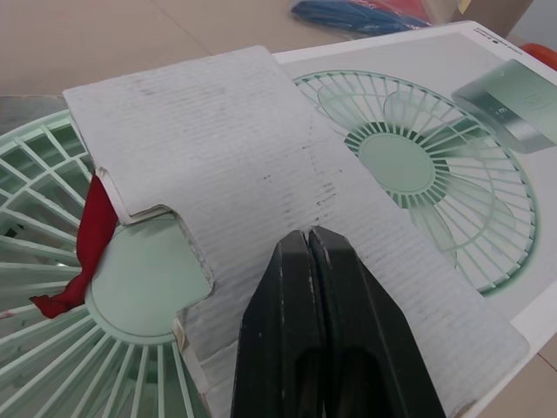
- From where the camera stands, is the point at (105, 318) or the point at (191, 161) closer?
[a] the point at (191, 161)
[b] the point at (105, 318)
- b
- Distance of the point at (495, 203) from the lens?
[a] 73 millimetres
[b] 43 millimetres
[c] 123 millimetres
[d] 209 millimetres
- c
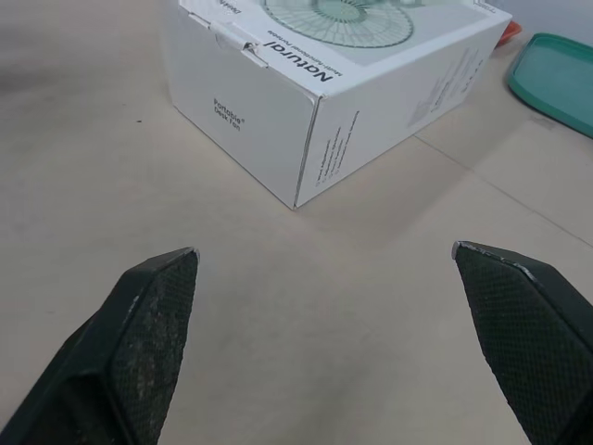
- From where the camera stands, is the point at (348, 232) or the point at (419, 99) closer?
[a] the point at (419, 99)
[b] the point at (348, 232)
- b
- Distance of the point at (461, 134) from the lens?
[a] 325 millimetres
[b] 156 millimetres
[c] 677 millimetres
[d] 1411 millimetres
- a
